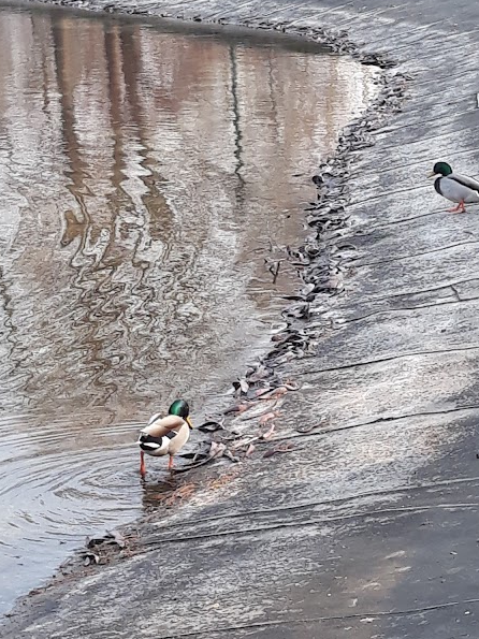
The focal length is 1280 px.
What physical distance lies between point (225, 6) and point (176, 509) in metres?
30.9

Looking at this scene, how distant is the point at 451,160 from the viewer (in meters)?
16.9

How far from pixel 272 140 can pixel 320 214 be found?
17.4 ft

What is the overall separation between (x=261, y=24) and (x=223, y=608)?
30.3 m

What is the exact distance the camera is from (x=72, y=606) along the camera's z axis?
6.97 metres

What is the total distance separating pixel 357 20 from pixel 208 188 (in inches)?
672

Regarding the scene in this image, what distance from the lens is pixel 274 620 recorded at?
6.29m

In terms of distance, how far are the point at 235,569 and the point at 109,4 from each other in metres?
36.3

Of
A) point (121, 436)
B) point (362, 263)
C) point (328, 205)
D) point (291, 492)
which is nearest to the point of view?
point (291, 492)

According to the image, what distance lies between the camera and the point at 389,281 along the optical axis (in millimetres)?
12489

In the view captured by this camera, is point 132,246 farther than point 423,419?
Yes

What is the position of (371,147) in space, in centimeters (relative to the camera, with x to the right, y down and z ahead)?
(200, -261, 1941)

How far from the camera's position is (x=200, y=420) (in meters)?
9.92

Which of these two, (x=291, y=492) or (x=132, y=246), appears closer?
(x=291, y=492)

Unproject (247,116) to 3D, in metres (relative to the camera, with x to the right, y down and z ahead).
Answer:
(0.15, -3.66, 23.02)

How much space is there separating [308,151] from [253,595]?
46.4ft

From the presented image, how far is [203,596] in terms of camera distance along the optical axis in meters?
6.75

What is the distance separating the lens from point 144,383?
34.7 ft

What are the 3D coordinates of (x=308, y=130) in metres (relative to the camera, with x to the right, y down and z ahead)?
(1.19, -3.24, 21.90)

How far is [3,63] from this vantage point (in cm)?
3077

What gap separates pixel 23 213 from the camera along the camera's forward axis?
16.3 metres

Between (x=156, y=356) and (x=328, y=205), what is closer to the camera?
(x=156, y=356)

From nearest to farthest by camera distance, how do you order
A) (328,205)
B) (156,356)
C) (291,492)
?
(291,492) < (156,356) < (328,205)
